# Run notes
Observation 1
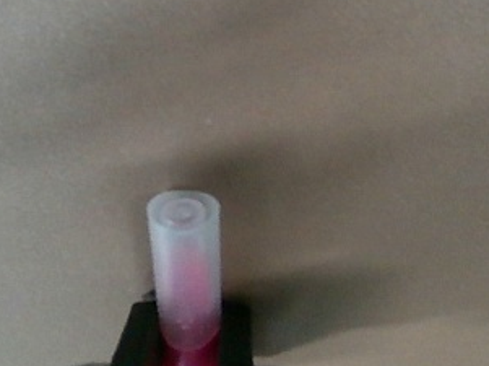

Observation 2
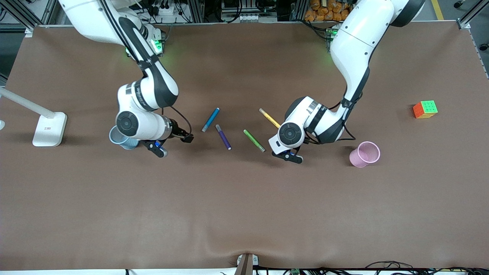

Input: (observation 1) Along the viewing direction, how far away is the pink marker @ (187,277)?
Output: 0.137m.
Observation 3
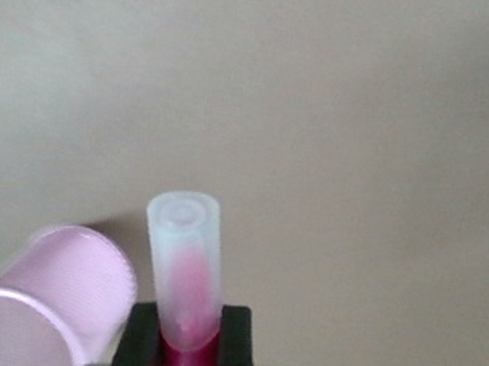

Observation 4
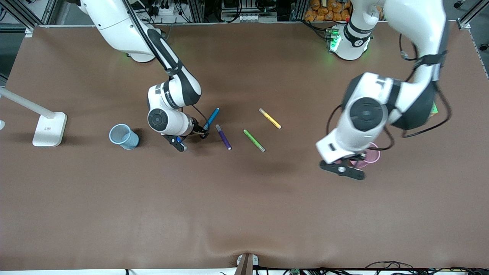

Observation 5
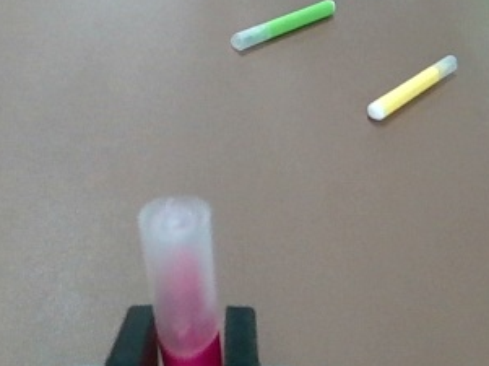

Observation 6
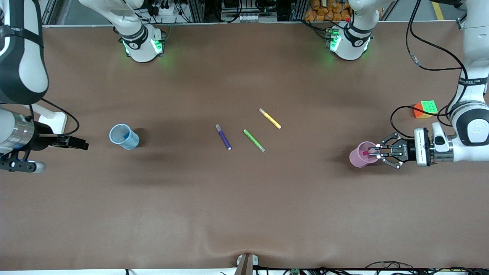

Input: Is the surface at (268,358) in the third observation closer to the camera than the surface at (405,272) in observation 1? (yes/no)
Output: No.
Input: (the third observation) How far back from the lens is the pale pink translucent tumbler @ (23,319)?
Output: 0.428m.
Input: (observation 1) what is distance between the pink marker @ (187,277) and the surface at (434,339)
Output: 0.067m.
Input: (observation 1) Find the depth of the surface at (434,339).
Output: 0.162m.
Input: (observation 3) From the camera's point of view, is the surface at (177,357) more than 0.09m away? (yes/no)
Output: Yes.
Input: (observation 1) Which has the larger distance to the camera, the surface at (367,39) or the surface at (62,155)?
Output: The surface at (62,155).
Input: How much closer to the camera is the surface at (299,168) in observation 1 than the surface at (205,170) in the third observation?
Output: 0.265m.
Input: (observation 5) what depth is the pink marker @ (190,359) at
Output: 0.147m.
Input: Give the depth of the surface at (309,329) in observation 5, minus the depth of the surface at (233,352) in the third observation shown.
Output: 0.229m.
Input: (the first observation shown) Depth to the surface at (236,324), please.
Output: 0.152m.
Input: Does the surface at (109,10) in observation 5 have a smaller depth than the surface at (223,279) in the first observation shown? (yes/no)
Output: No.
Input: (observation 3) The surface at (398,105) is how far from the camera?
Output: 0.372m.
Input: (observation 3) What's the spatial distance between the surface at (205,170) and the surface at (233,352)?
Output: 0.267m.
